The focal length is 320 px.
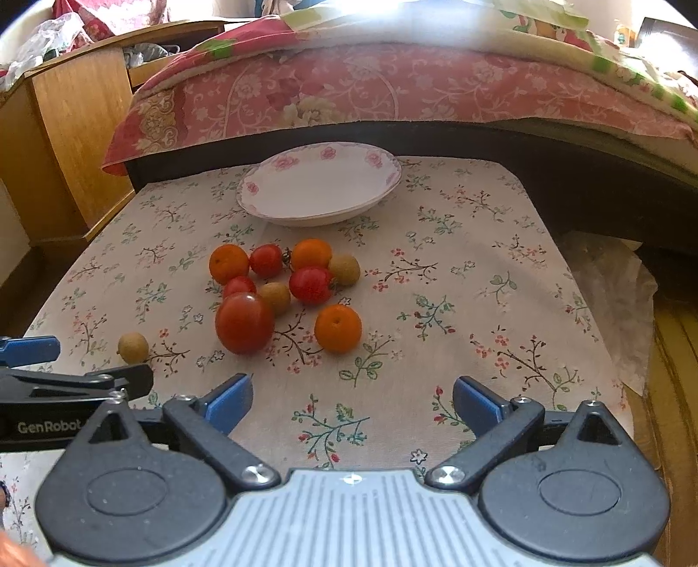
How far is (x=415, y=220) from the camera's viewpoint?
0.316m

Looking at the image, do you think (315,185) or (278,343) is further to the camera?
(315,185)

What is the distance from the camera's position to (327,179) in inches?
14.69

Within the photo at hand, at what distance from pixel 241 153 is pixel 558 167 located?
1.553 feet

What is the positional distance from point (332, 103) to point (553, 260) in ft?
1.081

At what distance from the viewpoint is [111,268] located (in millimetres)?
315

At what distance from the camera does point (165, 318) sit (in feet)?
0.841

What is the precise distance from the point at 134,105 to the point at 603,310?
37.10 inches

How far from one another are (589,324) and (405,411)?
165 millimetres

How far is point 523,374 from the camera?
0.623ft

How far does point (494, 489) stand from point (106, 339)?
0.323 meters

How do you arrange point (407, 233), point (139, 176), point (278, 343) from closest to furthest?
point (278, 343)
point (407, 233)
point (139, 176)

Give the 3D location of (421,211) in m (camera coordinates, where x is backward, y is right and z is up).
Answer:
(-0.324, 0.073, 0.096)

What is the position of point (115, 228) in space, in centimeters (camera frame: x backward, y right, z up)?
(-37.8, -34.5, 11.1)

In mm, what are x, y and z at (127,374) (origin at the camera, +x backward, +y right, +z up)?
(-133, -112, -35)

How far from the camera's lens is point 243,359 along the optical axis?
22.3cm

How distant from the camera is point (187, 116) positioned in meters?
0.402

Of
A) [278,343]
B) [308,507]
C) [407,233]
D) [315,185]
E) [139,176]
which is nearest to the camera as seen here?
[308,507]

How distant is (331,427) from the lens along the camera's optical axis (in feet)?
0.609

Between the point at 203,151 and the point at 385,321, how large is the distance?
1.329 feet

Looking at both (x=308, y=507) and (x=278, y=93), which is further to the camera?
(x=278, y=93)

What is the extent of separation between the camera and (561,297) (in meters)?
0.227

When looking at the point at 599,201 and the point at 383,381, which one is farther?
the point at 599,201
